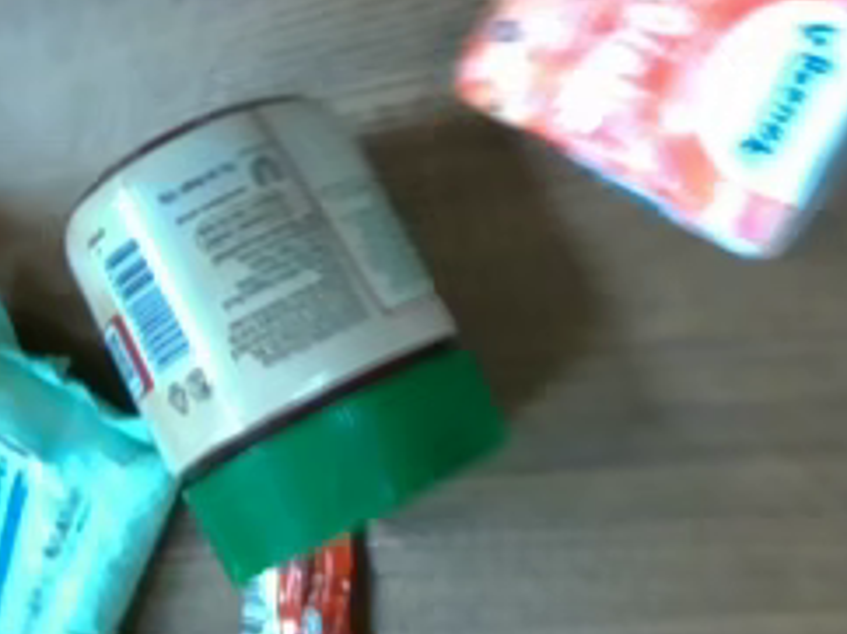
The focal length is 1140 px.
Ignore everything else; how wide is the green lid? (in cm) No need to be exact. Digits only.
2
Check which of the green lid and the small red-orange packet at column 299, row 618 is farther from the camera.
small red-orange packet
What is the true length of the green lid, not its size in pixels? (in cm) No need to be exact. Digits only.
6
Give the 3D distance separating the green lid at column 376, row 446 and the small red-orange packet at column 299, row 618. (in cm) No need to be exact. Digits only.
9
